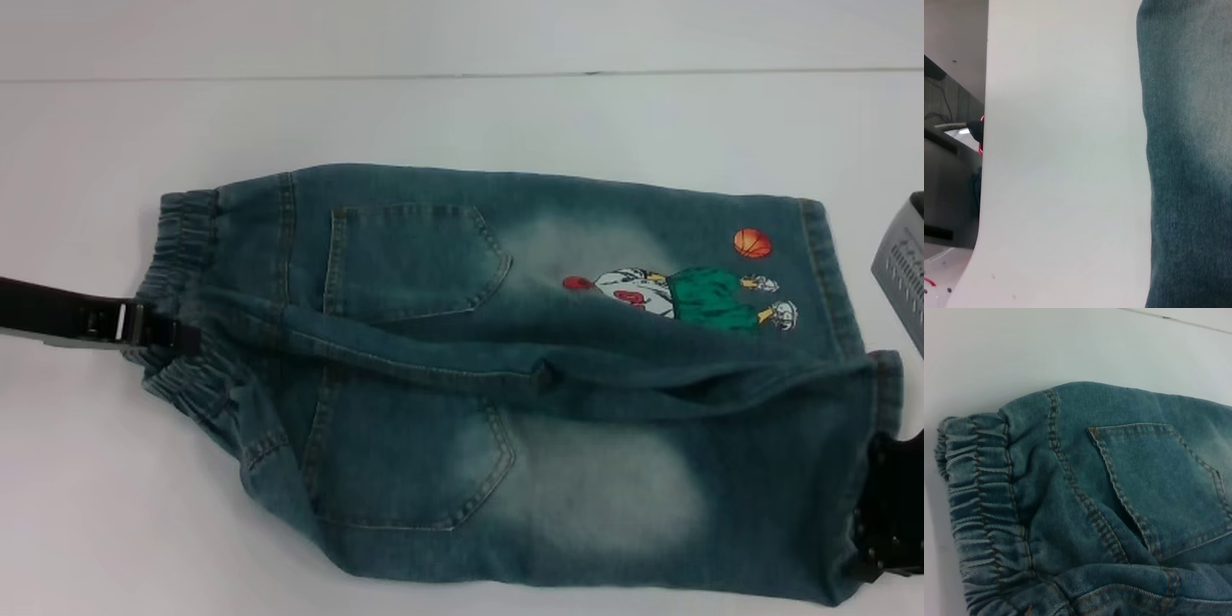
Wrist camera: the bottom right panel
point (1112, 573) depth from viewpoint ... 229 millimeters
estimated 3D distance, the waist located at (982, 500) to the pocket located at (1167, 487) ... 175 millimeters
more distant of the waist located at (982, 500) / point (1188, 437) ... Point (1188, 437)
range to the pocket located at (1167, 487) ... 336 millimeters
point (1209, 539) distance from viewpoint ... 313 millimeters
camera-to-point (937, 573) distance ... 203 millimeters
